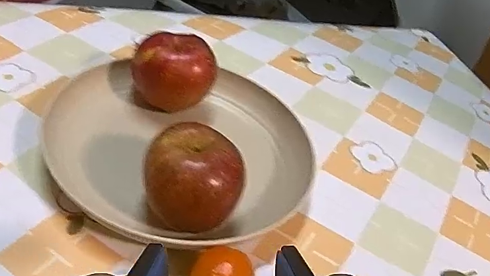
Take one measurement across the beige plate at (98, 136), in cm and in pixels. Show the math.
Actual size ≈ 18.9 cm
Edge pixels: (42, 144), (315, 168)
Size in the image = √((315 − 42)² + (168 − 144)²) = 274 px
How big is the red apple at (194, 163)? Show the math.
Actual size ≈ 6.5 cm
Edge pixels: (194, 122), (194, 231)
Size in the image = 231 − 122 = 109 px
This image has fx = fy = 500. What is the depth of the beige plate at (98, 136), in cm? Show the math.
Distance from the camera = focal length × actual size / size in the image = 500 × 18.9 / 274 = 34.5 cm
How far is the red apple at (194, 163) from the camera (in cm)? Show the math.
Distance from the camera = focal length × actual size / size in the image = 500 × 6.5 / 109 = 29.8 cm
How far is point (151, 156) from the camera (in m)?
0.288
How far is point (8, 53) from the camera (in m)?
0.421
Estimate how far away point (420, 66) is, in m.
0.581
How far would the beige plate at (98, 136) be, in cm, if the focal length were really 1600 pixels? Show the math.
Distance from the camera = focal length × actual size / size in the image = 1600 × 18.9 / 274 = 110.4 cm
